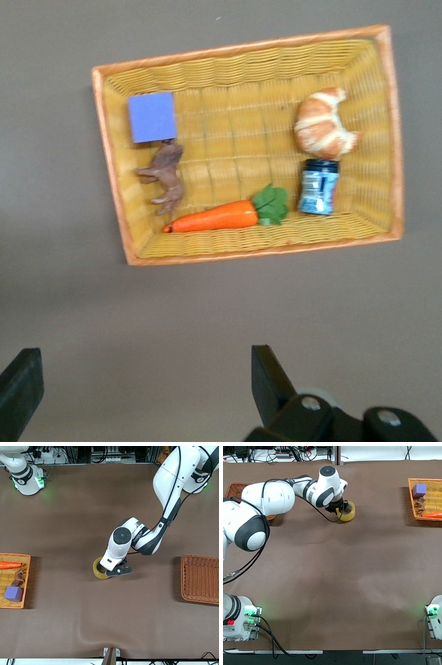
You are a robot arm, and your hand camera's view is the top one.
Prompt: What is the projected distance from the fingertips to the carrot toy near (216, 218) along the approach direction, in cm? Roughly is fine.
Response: 38 cm

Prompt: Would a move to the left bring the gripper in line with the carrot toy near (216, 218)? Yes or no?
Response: no

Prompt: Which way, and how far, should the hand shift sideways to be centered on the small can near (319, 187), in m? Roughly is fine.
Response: right by 0.22 m

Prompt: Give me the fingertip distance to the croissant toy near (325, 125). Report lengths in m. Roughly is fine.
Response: 0.44 m

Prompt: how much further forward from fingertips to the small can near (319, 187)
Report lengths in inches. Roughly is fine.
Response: 14 in

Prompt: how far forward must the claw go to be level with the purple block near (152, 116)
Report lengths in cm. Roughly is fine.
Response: 34 cm

